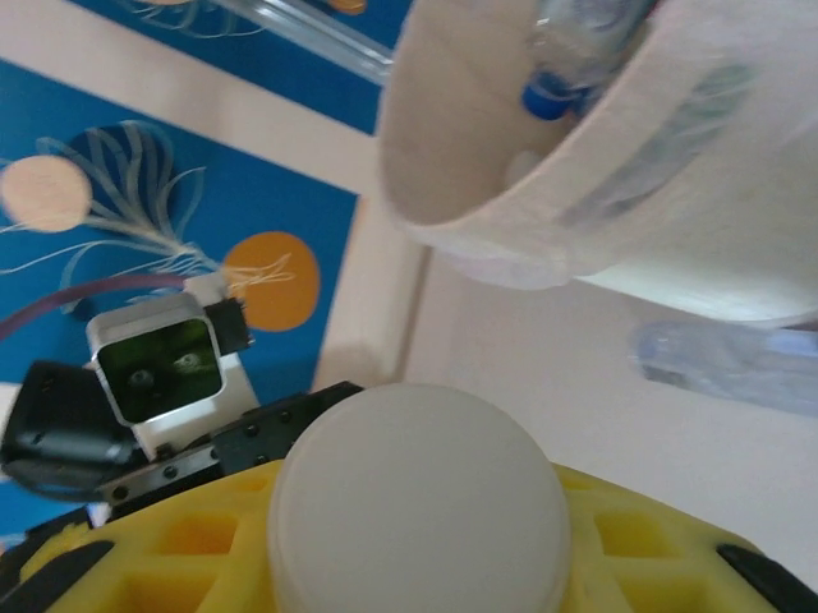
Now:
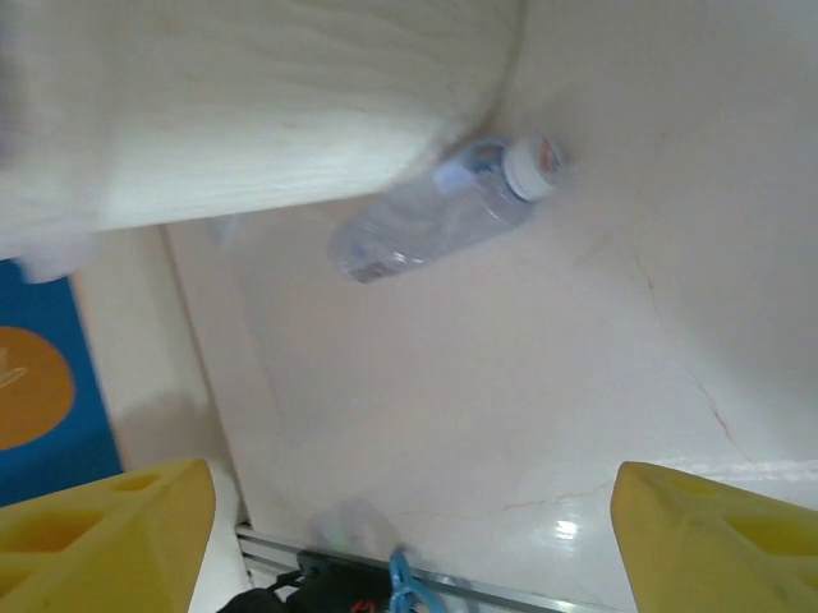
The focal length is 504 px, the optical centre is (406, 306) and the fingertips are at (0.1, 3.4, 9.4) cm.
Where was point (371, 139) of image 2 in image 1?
[769, 297]
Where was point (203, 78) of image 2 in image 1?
[733, 230]
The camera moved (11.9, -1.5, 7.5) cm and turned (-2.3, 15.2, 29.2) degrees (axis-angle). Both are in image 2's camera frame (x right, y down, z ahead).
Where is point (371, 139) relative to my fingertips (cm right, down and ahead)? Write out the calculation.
In image 1: (769, 297)
Lens distortion: small
With the camera's turn undone = (769, 297) rotated by (2.3, -15.2, -29.2) degrees = (555, 156)
Shift in x = 555 - 371 = 184 px
Pixels from centre = 555 - 406 = 149 px
Depth = (focal length * move right - pixels from centre * move ahead) / shift = (504 * 11.9 - 149 * 7.5) / 184 = (5997.6 - 1117.5) / 184 = 4880.1 / 184 = 26.5 cm
Right of the camera = (x - centre x) * depth / focal length = (371 - 406) * 26.5 / 504 = -1.8 cm
Down from the camera = (y - centre y) * depth / focal length = (139 - 306) * 26.5 / 504 = -8.8 cm
From the fingertips = (right, down, depth) - fingertips = (-1.8, -8.8, 26.5) - (0.1, 3.4, 9.4) = (-1.9, -12.2, 17.1) cm
Is that point where the fingertips would close? no
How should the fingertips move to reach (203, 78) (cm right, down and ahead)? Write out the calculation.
In image 1: (733, 230)
Lens distortion: small
With the camera's turn undone = (733, 230) rotated by (2.3, -15.2, -29.2) degrees = (503, 115)
Shift in x = 503 - 203 = 300 px
Pixels from centre = 503 - 406 = 97 px
Depth = (focal length * move right - pixels from centre * move ahead) / shift = (504 * 11.9 - 97 * 7.5) / 300 = (5997.6 - 727.5) / 300 = 5270.1 / 300 = 17.6 cm
Right of the camera ~ -7.2 cm
Down from the camera ~ -8.1 cm
From the fingertips = (right, down, depth) - fingertips = (-7.2, -8.1, 17.6) - (0.1, 3.4, 9.4) = (-7.3, -11.5, 8.2) cm
Is that point where the fingertips would close? no
